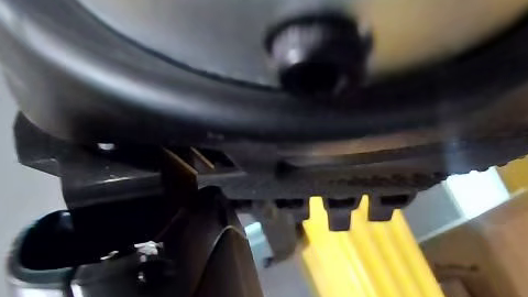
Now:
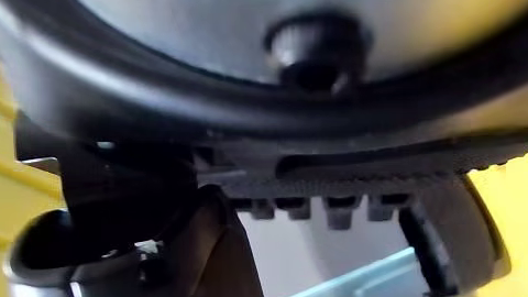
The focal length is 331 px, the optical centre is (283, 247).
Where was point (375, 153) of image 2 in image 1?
on the gripper
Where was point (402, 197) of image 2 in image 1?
on the gripper
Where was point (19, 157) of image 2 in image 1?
on the gripper
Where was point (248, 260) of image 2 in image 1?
on the gripper
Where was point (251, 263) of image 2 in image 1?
on the gripper
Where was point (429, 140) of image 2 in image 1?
on the gripper
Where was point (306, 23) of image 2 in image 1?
on the gripper
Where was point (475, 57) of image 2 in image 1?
on the gripper
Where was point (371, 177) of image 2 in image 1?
on the gripper
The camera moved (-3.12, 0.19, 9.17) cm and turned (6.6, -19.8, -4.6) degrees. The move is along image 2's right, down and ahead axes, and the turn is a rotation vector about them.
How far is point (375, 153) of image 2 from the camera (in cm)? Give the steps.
Match in image 1: it moves with the camera, so can't triangulate
Depth by eye: about 7.0 cm
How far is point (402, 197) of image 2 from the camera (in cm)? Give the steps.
Match in image 1: it moves with the camera, so can't triangulate
Depth by eye: about 8.8 cm
